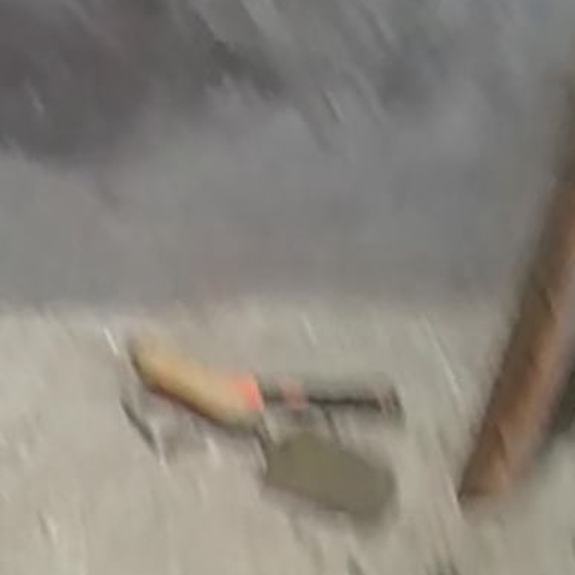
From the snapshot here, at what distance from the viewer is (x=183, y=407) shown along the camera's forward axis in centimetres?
108.4

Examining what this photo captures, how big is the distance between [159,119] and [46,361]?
0.311 m

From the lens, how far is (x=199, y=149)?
0.975m

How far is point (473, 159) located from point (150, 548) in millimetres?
475

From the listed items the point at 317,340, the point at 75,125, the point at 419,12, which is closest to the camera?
the point at 419,12

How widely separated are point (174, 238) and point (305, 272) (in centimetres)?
13.9

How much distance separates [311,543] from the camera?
1.025 meters

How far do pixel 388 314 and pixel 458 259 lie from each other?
0.130m

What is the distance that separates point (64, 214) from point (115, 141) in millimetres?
105

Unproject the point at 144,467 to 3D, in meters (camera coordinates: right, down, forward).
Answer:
(-0.144, 0.181, 1.051)

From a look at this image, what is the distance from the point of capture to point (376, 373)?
114.9 cm

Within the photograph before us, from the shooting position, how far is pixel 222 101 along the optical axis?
0.932 meters

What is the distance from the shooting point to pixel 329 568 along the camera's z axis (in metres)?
1.009

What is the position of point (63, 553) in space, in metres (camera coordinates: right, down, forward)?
(-0.215, 0.255, 0.991)

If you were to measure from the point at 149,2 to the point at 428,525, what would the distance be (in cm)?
55.8

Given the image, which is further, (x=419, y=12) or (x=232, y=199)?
(x=232, y=199)

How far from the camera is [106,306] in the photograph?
112.3cm

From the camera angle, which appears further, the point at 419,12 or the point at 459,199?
the point at 459,199

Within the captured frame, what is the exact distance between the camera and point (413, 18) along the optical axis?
856mm

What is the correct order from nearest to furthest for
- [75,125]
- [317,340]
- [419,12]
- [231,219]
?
1. [419,12]
2. [75,125]
3. [231,219]
4. [317,340]

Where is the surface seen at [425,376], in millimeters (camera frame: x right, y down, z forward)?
(153, 99, 1175)

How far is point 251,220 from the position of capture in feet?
3.410

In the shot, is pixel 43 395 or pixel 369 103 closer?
pixel 369 103
